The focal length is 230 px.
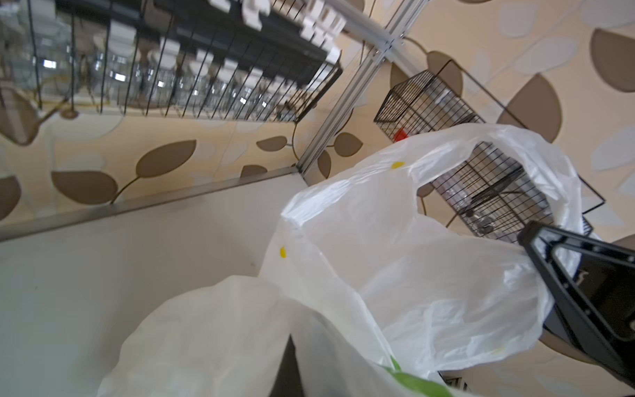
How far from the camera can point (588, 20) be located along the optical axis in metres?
0.38

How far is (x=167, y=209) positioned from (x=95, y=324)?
20.3 cm

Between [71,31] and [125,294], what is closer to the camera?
[71,31]

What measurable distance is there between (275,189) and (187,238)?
0.26m

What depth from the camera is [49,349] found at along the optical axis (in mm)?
281

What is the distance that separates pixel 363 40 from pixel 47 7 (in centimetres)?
53.2

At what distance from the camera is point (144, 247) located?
1.312 ft

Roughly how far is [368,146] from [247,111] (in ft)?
1.59

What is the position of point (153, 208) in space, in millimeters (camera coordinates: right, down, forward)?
(-321, 18, 445)

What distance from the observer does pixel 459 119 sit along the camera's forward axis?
49.3 centimetres

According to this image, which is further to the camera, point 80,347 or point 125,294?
point 125,294

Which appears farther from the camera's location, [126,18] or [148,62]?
[148,62]

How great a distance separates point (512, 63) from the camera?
44.4cm

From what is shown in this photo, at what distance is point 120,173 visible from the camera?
0.39 metres

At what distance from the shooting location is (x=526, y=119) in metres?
0.45

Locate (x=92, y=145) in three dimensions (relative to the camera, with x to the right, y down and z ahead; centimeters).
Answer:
(-32.5, -7.2, 32.6)

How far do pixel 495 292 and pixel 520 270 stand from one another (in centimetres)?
2.1

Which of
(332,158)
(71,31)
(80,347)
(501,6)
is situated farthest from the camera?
(332,158)

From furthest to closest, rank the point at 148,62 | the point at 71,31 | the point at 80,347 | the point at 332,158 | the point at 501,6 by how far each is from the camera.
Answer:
the point at 332,158
the point at 501,6
the point at 80,347
the point at 148,62
the point at 71,31

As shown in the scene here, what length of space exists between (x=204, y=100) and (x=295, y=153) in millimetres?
536

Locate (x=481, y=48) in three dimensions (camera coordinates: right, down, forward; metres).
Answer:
(0.323, -0.276, 0.464)

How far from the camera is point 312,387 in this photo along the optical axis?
6.5cm

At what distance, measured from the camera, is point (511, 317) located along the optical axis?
0.509 ft
